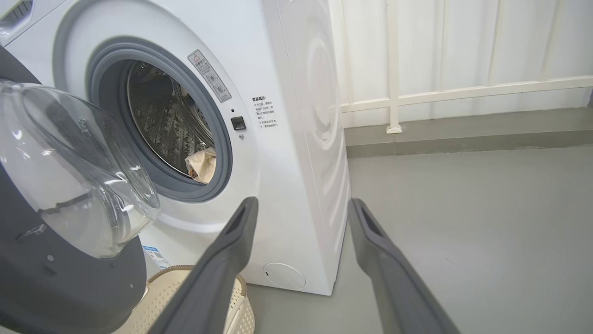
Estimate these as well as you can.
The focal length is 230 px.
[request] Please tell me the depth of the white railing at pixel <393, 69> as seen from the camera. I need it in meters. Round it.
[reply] About 0.97 meters
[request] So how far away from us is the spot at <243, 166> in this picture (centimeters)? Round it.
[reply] About 42 centimeters
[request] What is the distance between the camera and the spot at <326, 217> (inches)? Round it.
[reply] About 19 inches
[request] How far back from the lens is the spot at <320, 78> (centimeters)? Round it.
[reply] About 48 centimeters
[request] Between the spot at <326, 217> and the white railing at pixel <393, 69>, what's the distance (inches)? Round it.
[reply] About 31 inches
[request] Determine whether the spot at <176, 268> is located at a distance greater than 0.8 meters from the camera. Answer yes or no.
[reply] No
